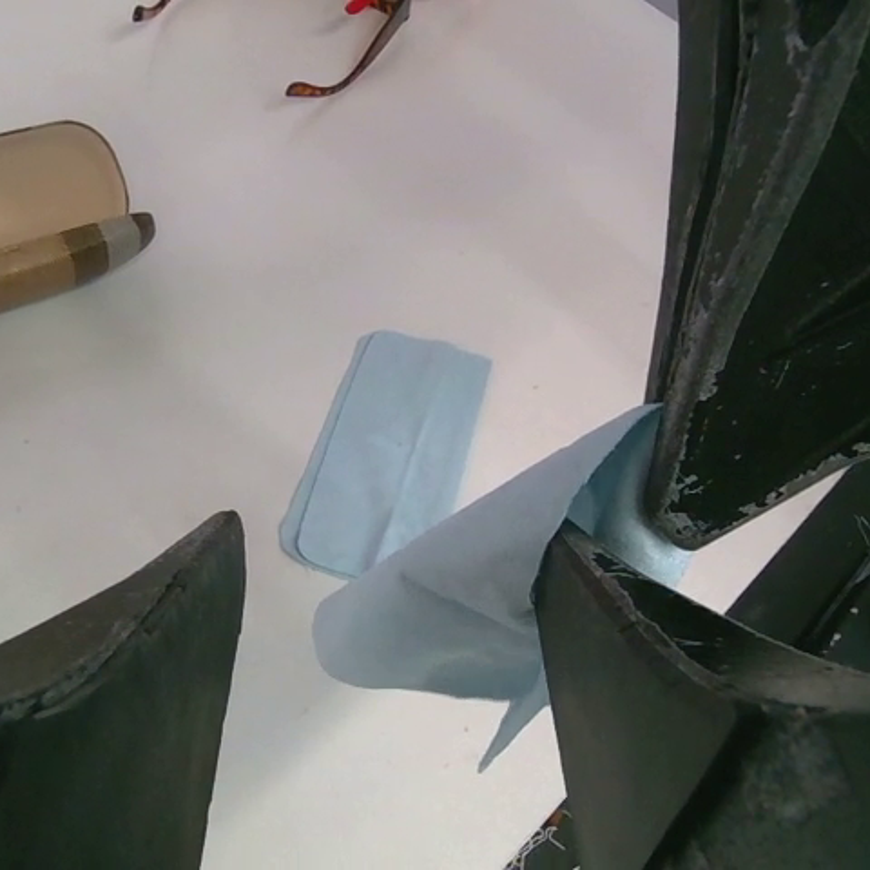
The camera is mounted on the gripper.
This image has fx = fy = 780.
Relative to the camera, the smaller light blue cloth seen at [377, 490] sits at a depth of 353 millimeters.
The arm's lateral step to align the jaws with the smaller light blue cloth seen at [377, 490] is 6 millimeters to the left.
